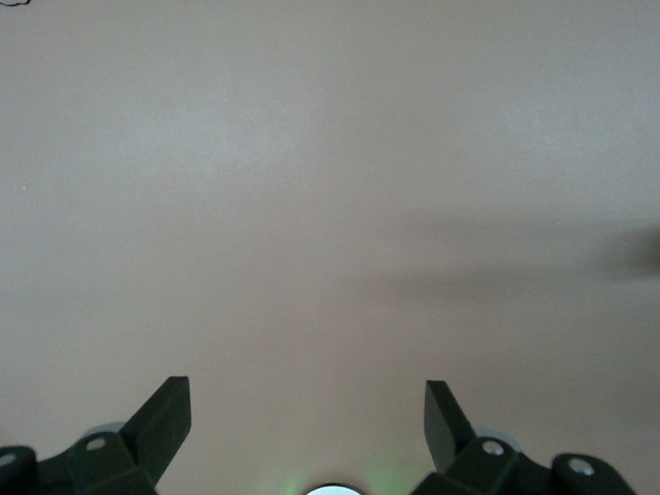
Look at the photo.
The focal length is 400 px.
Could you estimate how far pixel (607, 325) is from the camera?
a: 39.2 centimetres
b: 63.8 centimetres
c: 103.8 centimetres
d: 169.0 centimetres
Answer: b
Could you estimate how far pixel (376, 52) is from the camera?
a: 31.1 centimetres
b: 56.9 centimetres
Answer: b
Could you estimate how far pixel (119, 443) is from the camera?
a: 18.2 centimetres
b: 6.3 centimetres
c: 30.9 centimetres
d: 10.7 centimetres
Answer: d
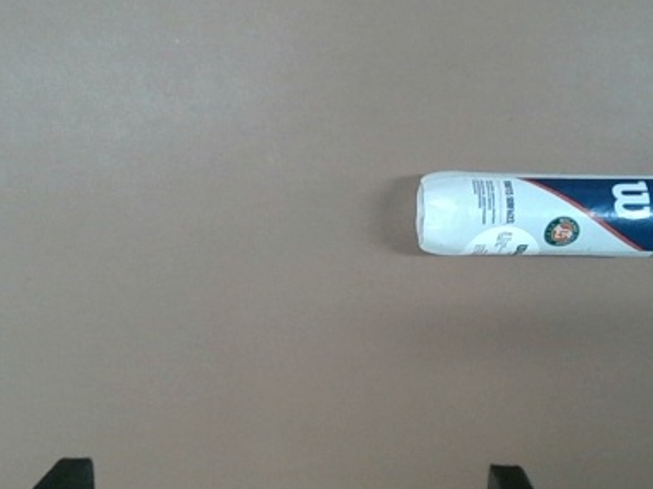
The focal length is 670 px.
Could you estimate how far pixel (290, 360) is from the camera?
a: 127.1 centimetres
b: 66.4 centimetres
Answer: b
Could you estimate how far pixel (28, 355) is from the camera?
a: 114.5 centimetres
b: 38.9 centimetres
c: 66.7 centimetres
Answer: c
Could you estimate how far pixel (195, 69) is from the camera?
a: 135.1 centimetres
b: 62.5 centimetres
Answer: b
